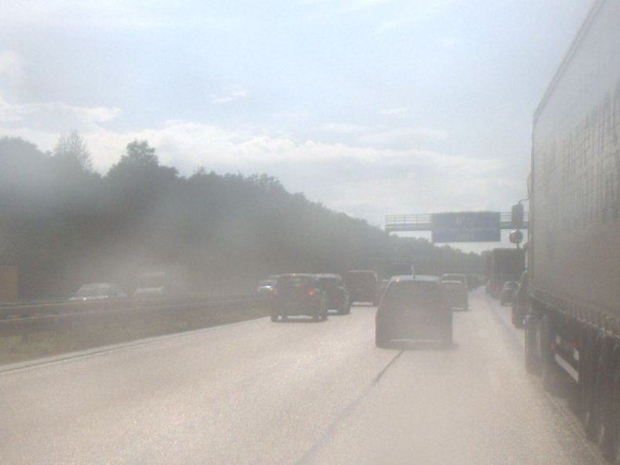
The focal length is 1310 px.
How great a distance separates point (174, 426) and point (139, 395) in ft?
11.8

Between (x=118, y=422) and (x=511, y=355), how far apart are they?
20.3 ft

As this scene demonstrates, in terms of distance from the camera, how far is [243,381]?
1895 centimetres

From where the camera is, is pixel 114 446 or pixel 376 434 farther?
pixel 376 434

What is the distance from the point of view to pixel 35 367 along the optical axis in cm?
2180

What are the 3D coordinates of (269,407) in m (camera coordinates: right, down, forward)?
(-0.47, 1.95, 15.22)

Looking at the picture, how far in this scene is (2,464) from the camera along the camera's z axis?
1077 cm

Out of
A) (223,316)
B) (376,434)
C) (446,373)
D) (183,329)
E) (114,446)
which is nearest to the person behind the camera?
(114,446)

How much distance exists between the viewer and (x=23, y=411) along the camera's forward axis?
1485cm

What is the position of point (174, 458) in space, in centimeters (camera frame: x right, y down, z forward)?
(-113, 180, 1090)

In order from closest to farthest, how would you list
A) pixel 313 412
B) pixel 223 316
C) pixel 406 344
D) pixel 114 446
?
pixel 114 446 → pixel 313 412 → pixel 406 344 → pixel 223 316

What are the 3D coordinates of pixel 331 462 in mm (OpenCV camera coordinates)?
(181, 1865, 11123)

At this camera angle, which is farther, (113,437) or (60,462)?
(113,437)

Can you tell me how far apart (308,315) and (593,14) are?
39.8m

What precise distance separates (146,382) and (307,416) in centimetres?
478

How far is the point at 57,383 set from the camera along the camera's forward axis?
17.8m

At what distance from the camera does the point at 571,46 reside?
23.8 ft

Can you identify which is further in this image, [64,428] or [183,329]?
[183,329]

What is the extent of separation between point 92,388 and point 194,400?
1.81m

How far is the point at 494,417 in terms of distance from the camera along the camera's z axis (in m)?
14.3

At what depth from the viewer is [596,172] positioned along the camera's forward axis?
23.8 ft

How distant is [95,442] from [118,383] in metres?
7.13

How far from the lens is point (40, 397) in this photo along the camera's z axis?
16112mm
